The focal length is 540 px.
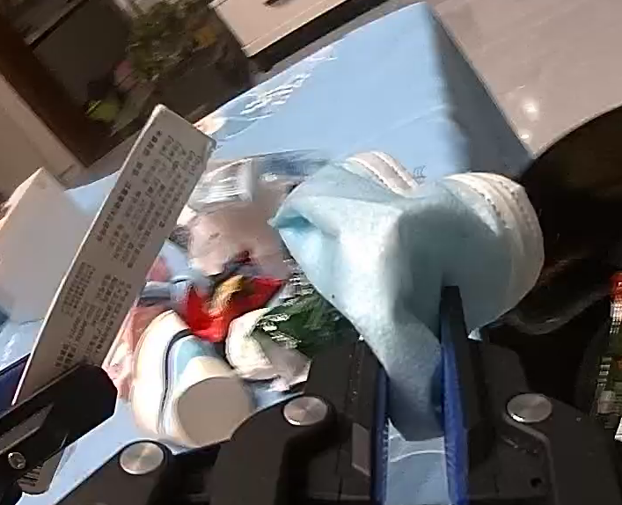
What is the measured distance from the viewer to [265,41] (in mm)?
1965

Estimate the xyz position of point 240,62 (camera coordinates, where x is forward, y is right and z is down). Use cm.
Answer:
(199.4, -28.9, -71.5)

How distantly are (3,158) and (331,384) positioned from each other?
3.481 metres

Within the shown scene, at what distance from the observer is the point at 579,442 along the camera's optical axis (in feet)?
0.223

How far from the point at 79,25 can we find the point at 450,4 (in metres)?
2.876

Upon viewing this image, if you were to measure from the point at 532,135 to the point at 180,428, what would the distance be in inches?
34.63

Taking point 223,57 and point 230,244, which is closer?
point 230,244

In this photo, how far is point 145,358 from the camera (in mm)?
362

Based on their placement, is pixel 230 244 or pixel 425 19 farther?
pixel 425 19

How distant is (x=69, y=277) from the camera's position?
14.4 cm

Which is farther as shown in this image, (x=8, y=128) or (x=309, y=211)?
(x=8, y=128)

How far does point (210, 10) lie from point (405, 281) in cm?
219.6

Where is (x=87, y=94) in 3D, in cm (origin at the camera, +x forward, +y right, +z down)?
(327.2, -151.6, -96.7)

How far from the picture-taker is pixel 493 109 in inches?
22.92

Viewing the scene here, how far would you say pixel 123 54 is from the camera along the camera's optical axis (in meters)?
3.630

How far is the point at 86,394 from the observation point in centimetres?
14.8

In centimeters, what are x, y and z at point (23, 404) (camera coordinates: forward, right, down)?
(13.7, -8.5, 4.6)

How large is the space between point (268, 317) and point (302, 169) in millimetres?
118

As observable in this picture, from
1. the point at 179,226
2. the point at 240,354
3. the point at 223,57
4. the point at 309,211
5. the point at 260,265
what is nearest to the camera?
the point at 309,211

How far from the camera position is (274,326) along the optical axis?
11.66 inches

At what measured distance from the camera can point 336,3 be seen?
1.825 m

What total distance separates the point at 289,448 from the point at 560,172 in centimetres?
28.0

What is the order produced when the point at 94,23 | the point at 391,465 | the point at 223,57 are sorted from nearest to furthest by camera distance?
1. the point at 391,465
2. the point at 223,57
3. the point at 94,23
